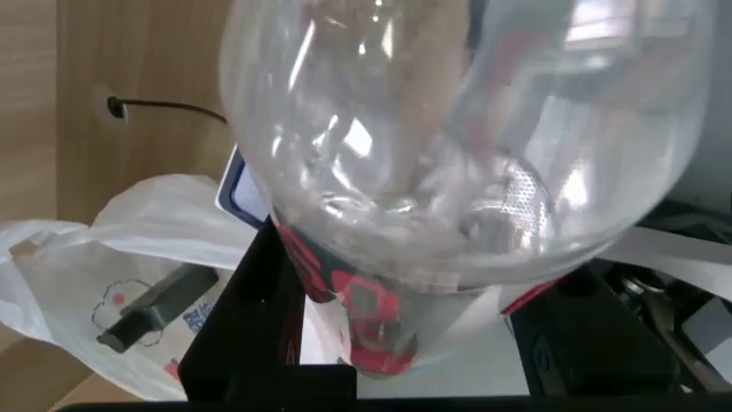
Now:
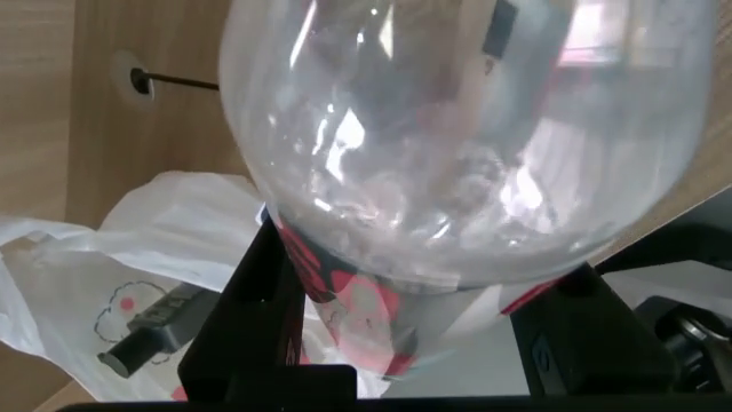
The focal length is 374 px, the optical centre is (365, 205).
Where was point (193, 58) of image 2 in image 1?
[158, 84]
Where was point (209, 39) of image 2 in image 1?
[169, 68]
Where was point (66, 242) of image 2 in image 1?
[66, 237]
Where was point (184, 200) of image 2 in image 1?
[159, 197]
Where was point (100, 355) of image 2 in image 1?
[98, 337]
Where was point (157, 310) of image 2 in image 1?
[144, 298]
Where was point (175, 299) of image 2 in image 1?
[160, 287]
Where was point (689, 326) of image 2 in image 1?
[630, 284]
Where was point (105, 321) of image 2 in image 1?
[101, 312]
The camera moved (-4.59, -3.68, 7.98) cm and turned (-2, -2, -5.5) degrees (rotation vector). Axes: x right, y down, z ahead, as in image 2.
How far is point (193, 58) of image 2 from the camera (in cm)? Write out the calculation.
Match in image 1: (158, 84)
Lens distortion: small
With the camera's turn undone = (158, 84) rotated by (2, 2, 5.5) degrees = (185, 53)
Parallax in x = 185 - 193 = -8 px, too small to triangulate
Depth ≈ 31.1 cm
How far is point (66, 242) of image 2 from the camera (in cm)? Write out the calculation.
Match in image 1: (66, 237)
Lens distortion: small
With the camera's turn undone = (66, 237) rotated by (2, 2, 5.5) degrees = (86, 196)
Parallax in y = 196 - 242 = -46 px
Pixels from centre = 196 - 205 = -9 px
Depth = (focal length × move down - pixels from centre × move ahead) / parallax = (374 × (-3.68) - (-9) × 7.98) / (-46) = (-1376.32 - (-71.82)) / (-46) = -1304.5 / (-46) = 28.4 cm
